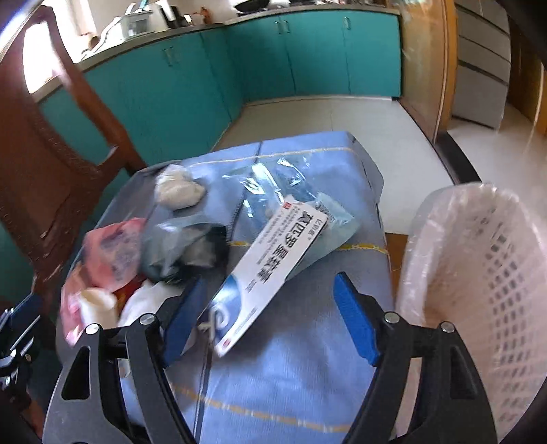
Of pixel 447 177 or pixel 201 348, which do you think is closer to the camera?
pixel 201 348

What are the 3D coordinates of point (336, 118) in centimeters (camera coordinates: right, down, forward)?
(40.1, -65.9, 118.5)

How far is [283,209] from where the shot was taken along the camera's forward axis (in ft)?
0.504

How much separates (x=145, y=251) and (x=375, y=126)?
1.307 meters

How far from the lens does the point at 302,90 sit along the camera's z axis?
4.533 ft

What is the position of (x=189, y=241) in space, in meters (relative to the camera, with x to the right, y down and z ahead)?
(-0.065, 0.015, 0.154)

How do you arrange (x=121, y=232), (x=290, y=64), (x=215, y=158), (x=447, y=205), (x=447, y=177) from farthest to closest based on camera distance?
(x=290, y=64)
(x=447, y=177)
(x=215, y=158)
(x=121, y=232)
(x=447, y=205)

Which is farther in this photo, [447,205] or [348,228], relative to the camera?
[348,228]

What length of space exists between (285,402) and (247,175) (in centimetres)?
25.3

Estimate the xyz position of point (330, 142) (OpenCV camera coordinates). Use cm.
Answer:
(8.1, -11.1, 27.6)

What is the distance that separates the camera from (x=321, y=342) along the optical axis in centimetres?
13.3

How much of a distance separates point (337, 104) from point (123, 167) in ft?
4.780

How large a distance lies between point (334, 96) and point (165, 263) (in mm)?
1678

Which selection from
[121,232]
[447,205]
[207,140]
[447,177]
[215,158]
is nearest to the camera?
[447,205]

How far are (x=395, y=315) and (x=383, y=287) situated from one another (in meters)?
0.084

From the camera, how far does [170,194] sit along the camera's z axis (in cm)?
23.9

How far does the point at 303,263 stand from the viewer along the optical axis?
17.5 centimetres

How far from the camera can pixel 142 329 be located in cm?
6.0

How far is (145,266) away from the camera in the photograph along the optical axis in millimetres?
158

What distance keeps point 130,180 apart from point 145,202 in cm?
7.4

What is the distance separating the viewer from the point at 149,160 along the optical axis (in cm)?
69.6

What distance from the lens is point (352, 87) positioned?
1.277m

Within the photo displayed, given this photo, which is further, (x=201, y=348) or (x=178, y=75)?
(x=178, y=75)
